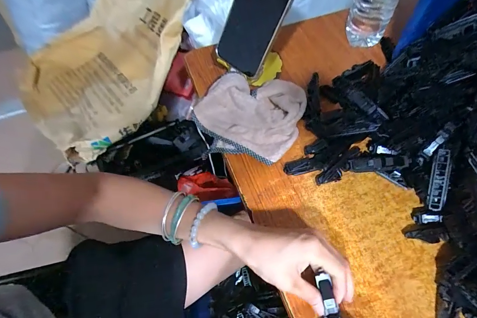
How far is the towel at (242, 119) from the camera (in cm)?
39.6
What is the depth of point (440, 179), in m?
0.332
